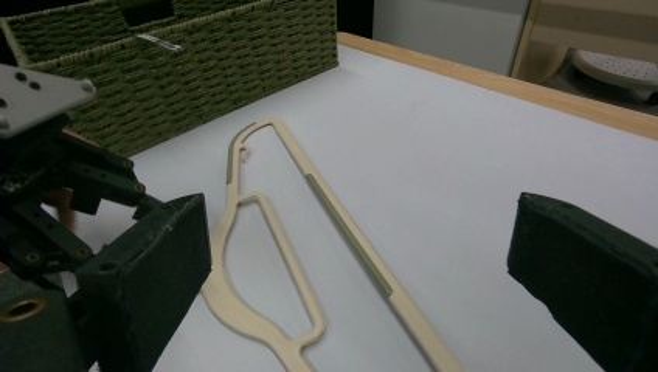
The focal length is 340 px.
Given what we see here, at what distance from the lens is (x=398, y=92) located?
46.0cm

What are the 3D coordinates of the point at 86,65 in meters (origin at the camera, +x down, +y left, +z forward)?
(-0.118, 0.239, 0.330)

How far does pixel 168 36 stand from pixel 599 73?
1.820 meters

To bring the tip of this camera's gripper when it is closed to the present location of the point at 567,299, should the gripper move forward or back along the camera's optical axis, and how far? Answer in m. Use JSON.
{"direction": "back", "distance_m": 0.035}

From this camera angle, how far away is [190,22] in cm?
37.1

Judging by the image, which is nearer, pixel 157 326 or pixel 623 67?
pixel 157 326

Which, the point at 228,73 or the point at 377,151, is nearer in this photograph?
the point at 377,151

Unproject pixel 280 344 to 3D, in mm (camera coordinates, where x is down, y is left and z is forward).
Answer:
(101, 31, 213)

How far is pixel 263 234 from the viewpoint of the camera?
28.8 cm

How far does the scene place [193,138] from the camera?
414 mm

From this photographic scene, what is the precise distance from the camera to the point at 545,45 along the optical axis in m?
1.441

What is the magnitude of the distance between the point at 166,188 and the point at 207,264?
28.7 centimetres

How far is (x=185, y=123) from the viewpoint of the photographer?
418mm

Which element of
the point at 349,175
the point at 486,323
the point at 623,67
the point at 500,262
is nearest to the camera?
the point at 486,323

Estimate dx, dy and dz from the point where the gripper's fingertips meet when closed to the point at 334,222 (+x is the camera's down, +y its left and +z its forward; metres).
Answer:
(0.025, 0.004, 0.179)

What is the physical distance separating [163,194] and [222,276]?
13.3 centimetres

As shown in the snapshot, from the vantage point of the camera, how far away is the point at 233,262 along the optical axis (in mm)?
268

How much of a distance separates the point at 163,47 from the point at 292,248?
267 mm

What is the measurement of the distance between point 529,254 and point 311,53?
1.526 feet

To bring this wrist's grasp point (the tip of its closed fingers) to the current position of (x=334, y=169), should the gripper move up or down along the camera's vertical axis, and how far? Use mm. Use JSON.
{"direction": "up", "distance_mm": 23}

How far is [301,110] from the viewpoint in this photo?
1.452 feet

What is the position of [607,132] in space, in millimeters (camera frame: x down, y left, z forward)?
(-56, -294, 352)

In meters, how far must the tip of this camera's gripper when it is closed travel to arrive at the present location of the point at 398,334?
0.140

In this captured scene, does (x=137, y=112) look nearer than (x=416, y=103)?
Yes

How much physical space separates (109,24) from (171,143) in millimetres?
286

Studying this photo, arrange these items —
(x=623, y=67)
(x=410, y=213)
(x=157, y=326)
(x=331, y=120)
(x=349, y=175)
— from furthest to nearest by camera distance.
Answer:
(x=623, y=67) > (x=331, y=120) > (x=349, y=175) > (x=410, y=213) > (x=157, y=326)

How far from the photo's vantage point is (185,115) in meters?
0.414
